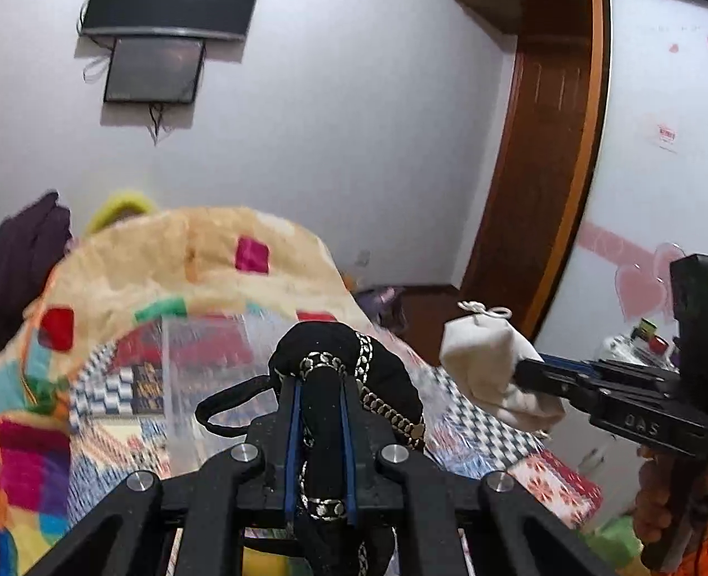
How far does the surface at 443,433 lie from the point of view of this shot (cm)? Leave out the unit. 37.7
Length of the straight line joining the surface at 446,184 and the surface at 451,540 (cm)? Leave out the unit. 226.7
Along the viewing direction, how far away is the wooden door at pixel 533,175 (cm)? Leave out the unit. 188.6
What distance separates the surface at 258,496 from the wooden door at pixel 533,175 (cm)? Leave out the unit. 230.0
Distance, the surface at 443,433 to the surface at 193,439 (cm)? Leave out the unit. 28.1
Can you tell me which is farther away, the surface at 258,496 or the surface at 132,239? surface at 132,239
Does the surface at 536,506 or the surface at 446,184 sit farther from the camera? surface at 446,184
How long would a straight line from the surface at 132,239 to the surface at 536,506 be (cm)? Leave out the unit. 81.6
